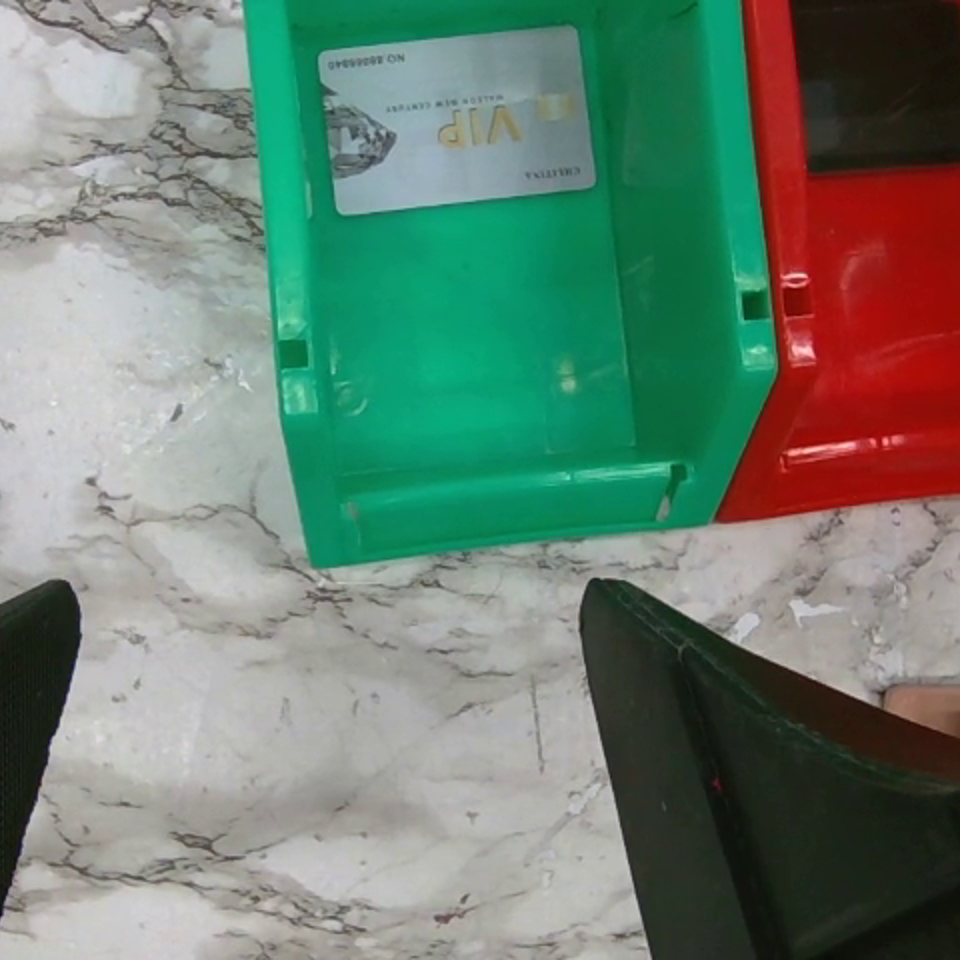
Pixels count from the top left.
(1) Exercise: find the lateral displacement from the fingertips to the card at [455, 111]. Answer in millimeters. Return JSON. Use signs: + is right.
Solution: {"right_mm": 36}
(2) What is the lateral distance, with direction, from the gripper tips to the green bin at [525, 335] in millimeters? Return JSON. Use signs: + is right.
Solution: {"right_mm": 59}
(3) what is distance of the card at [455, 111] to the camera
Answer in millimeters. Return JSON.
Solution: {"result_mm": 283}
